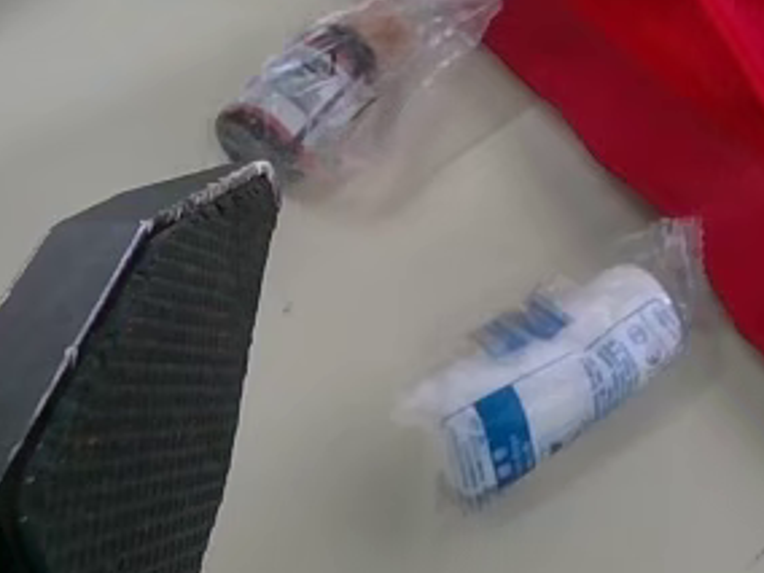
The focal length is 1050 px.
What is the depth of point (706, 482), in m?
0.249
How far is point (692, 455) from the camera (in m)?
0.253
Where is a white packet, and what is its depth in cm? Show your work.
Location: (318, 111)
Edges: (328, 17), (410, 99)
Size in pixels = √((410 − 328)² + (99 − 17)²) = 116 px
True size ≈ 3.6 cm
Distance from the camera = focal length × true size ÷ size in pixels = 1050 × 3.6 ÷ 116 = 32.6 cm
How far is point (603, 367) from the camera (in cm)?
24.8
